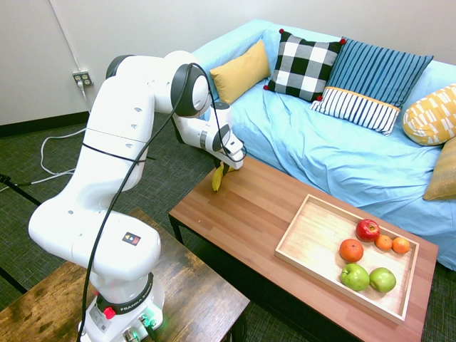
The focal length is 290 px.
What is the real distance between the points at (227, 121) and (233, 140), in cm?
11.1
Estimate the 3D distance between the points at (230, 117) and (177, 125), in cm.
19.9
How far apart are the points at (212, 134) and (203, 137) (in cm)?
3.3
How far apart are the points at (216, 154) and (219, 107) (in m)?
0.239
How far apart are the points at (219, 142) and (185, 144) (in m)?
0.128
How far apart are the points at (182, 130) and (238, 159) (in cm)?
25.9
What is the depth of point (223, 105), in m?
0.993
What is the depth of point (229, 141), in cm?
101.1
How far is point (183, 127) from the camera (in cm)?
92.8
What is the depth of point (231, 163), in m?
1.133
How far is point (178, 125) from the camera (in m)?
0.916
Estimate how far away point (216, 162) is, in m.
1.223
